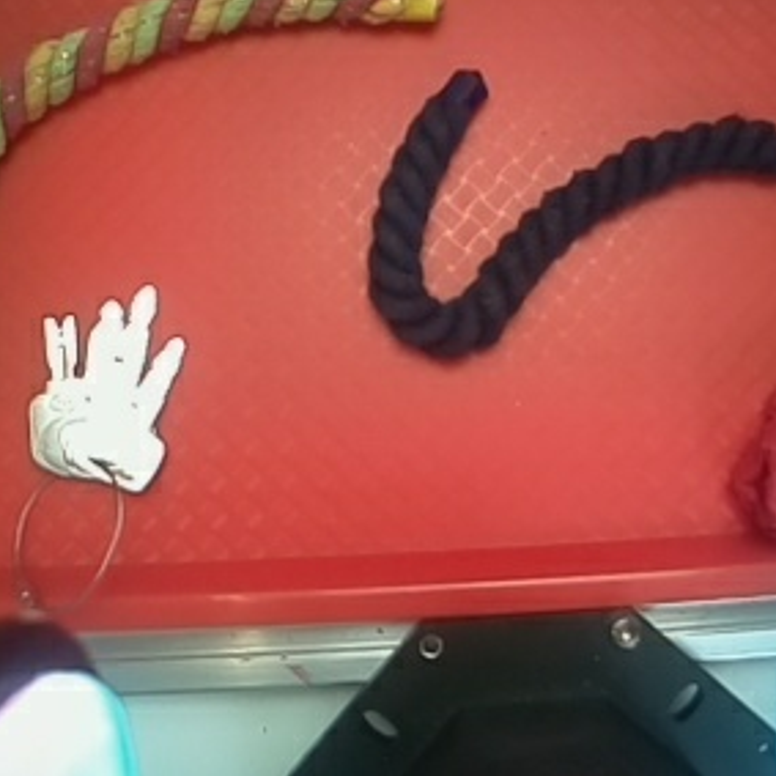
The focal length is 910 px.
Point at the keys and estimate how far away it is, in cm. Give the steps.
Location: (111, 393)
Endpoints: (88, 481), (120, 305)
Apparent span = sqrt((120 - 88)**2 + (481 - 305)**2) = 179 px
Actual span ~ 5.9 cm
Distance = focal length * actual span / apparent span = 910 * 5.9 / 179 = 30.0 cm
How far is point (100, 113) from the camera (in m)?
0.307
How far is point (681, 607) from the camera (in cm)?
29.4
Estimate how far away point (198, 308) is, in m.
0.303
